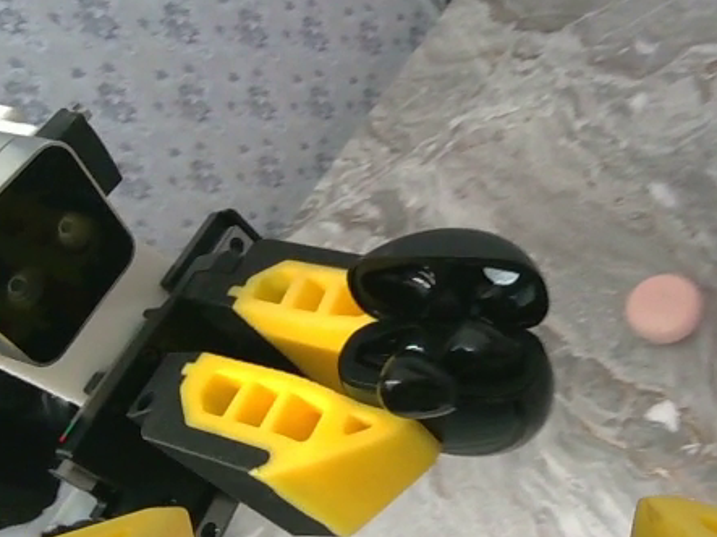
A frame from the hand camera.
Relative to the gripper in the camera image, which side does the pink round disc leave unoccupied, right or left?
left
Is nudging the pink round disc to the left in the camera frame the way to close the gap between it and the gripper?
yes
